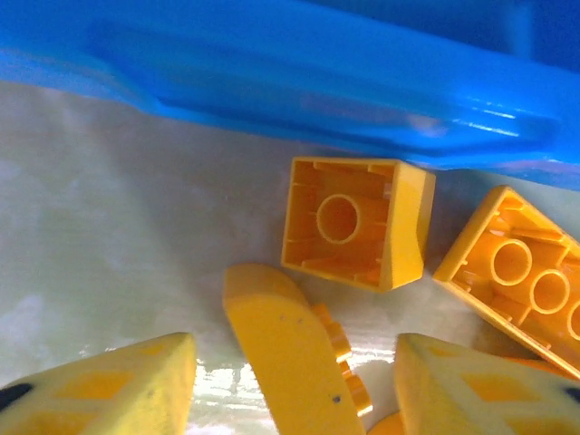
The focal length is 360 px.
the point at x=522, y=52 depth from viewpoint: 11 centimetres
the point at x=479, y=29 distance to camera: 11 centimetres
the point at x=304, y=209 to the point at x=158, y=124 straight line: 5 centimetres
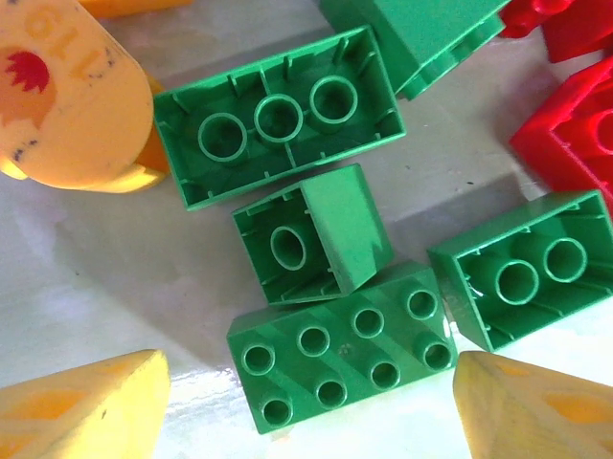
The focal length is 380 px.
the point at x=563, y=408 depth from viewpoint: 7 centimetres
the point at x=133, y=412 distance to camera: 8 centimetres
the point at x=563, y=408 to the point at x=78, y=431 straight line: 8 centimetres
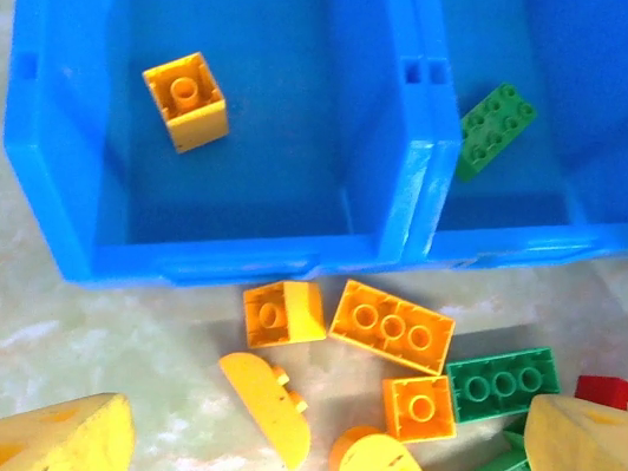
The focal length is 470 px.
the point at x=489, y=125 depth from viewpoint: 29 centimetres
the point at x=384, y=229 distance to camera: 21 centimetres
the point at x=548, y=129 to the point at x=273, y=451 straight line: 27 centimetres
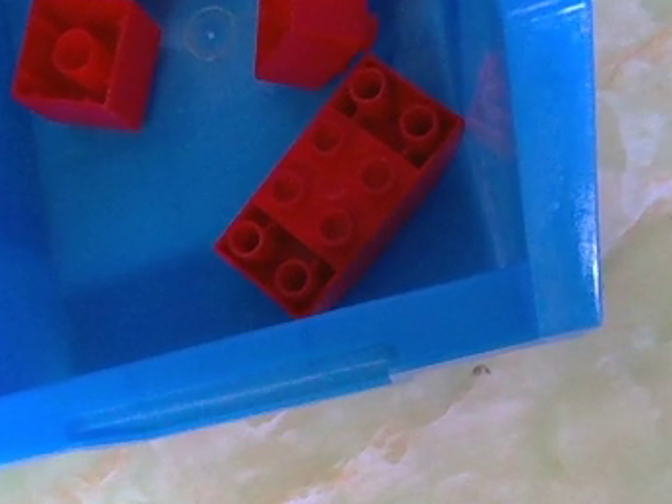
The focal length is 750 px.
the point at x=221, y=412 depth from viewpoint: 16 centimetres
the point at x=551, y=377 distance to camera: 19 centimetres
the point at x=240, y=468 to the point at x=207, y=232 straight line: 7 centimetres
